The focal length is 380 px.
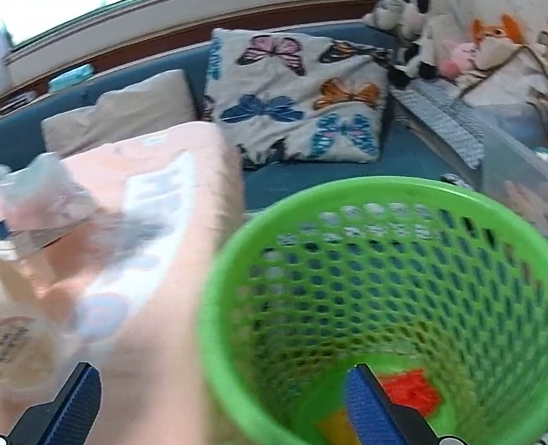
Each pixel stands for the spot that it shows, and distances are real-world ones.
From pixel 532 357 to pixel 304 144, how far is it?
36.86 inches

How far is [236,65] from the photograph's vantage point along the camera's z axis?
114.8 centimetres

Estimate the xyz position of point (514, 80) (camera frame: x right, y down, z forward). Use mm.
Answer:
(575, -347, 718)

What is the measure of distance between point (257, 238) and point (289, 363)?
0.157 m

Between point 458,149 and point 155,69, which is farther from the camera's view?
point 155,69

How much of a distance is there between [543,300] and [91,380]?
0.964 feet

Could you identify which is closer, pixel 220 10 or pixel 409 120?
pixel 409 120

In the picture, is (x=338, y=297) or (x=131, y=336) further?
(x=338, y=297)

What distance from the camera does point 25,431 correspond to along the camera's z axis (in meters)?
0.063

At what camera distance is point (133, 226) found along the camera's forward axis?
383 millimetres

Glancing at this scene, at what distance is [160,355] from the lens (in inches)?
9.30

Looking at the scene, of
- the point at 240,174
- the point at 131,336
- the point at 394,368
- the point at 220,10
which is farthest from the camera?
the point at 220,10

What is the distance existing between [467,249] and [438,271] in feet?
0.143

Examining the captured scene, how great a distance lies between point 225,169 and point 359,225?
19.0cm

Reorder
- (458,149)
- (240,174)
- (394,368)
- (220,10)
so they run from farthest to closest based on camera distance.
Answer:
(220,10) → (458,149) → (240,174) → (394,368)

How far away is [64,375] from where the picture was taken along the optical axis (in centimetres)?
23.0

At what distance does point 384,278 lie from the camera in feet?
1.269

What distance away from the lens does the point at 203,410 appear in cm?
20.0

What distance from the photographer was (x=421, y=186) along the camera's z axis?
12.99 inches

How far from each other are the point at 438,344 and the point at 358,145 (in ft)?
2.527

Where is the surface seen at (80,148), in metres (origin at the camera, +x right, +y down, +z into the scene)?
(-0.676, -0.282, 1.211)

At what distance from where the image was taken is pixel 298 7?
1417 mm

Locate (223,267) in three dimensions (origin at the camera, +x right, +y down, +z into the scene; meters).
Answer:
(-0.037, 0.032, 0.273)
